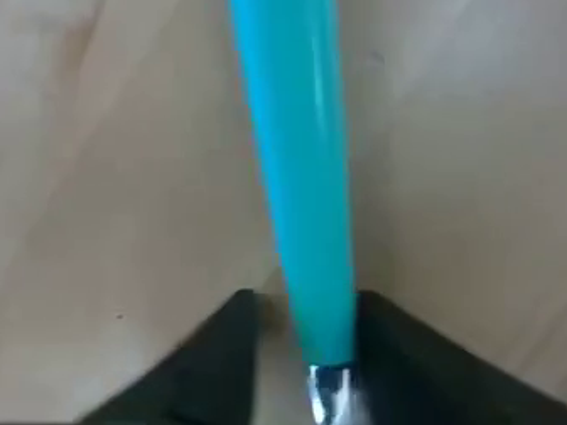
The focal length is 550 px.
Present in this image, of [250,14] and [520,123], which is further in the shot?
[520,123]

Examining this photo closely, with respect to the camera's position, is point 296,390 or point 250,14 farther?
point 296,390

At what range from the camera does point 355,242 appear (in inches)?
3.81

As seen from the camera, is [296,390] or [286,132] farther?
[296,390]

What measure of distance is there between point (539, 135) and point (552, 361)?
0.04 m

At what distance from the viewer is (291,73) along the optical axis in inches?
2.97

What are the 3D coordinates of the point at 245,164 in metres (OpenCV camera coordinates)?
(-0.007, -0.008, 0.094)

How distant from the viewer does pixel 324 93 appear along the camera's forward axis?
3.04 inches

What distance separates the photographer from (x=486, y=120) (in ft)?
0.31

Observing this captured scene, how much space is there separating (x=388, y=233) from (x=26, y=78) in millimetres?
67

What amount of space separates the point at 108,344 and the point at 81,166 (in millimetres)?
33

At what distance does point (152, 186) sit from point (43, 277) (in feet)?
0.09

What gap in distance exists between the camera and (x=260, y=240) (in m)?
0.10

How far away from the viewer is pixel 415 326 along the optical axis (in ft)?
0.29

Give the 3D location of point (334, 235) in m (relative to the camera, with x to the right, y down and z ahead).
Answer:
(0.008, 0.004, 0.084)

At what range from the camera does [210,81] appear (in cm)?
9.1

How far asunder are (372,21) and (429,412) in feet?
0.20

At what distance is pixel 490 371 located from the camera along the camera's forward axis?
0.07 meters

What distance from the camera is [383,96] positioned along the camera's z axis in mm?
92

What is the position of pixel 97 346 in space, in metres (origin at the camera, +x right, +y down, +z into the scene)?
(-0.034, 0.025, 0.099)
